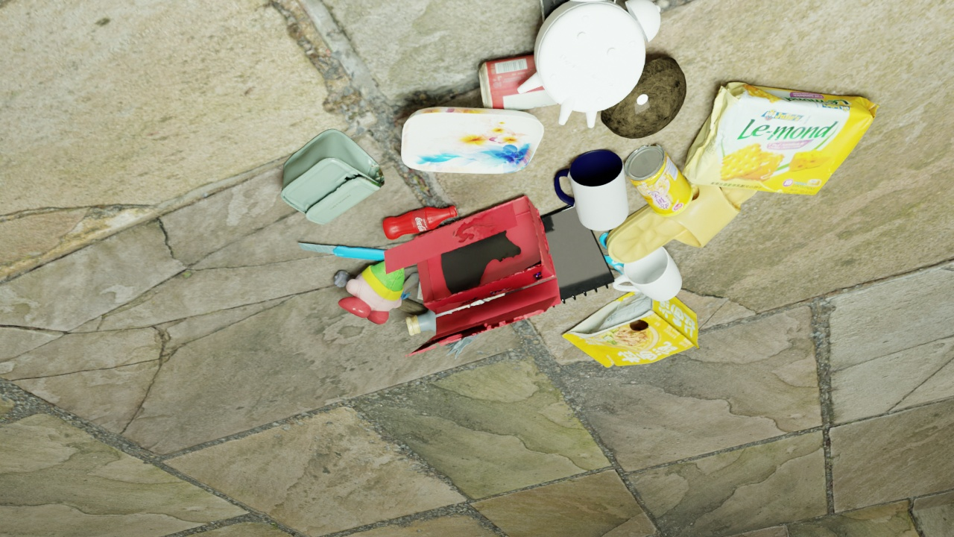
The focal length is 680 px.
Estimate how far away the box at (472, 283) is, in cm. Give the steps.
Endpoints: (388, 272), (541, 220)
Physical size ≈ 24.3 cm
Size in pixels = √((541 − 388)² + (272 − 220)²) = 162 px
Depth = focal length × physical size / size in pixels = 680 × 24.3 / 162 = 102.0 cm
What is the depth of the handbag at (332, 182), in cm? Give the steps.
Endpoints: (289, 205), (364, 150)
Physical size ≈ 13.4 cm
Size in pixels = √((364 − 289)² + (205 − 150)²) = 93 px
Depth = focal length × physical size / size in pixels = 680 × 13.4 / 93 = 98.0 cm
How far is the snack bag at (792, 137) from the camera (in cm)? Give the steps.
Endpoints: (684, 175), (877, 105)
Physical size ≈ 29.7 cm
Size in pixels = √((877 − 684)² + (175 − 105)²) = 205 px
Depth = focal length × physical size / size in pixels = 680 × 29.7 / 205 = 98.5 cm
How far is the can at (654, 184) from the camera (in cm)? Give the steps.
Endpoints: (635, 150), (682, 210)
Physical size ≈ 11.7 cm
Size in pixels = √((682 − 635)² + (210 − 150)²) = 76 px
Depth = focal length × physical size / size in pixels = 680 × 11.7 / 76 = 104.7 cm
